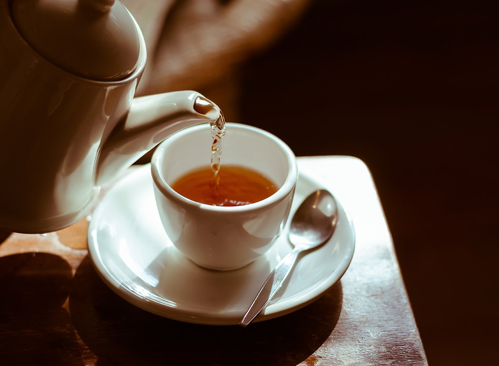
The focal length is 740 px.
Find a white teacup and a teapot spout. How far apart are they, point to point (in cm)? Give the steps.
White teacup: pixel (219, 222), depth ≈ 39.3 cm
Teapot spout: pixel (150, 128), depth ≈ 40.6 cm
Offset across the image ≈ 6.3 cm
Depth offset = 40.6 − 39.3 = 1.3 cm
Straight-line distance = √(offset across the image² + depth offset²) = √(6.3² + 1.3²) = 6.4 cm
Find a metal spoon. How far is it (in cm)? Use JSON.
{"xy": [303, 239], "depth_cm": 45.0}
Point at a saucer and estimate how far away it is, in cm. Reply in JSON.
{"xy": [191, 284], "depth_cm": 41.6}
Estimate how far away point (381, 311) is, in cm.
41.8
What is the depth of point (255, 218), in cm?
39.8
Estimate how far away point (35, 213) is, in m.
0.403
